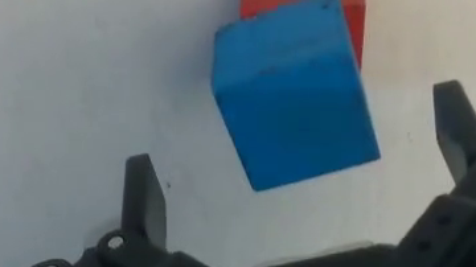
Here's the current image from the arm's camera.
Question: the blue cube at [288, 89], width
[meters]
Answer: Approximately 0.049 meters.

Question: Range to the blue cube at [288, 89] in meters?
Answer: Approximately 0.278 meters.

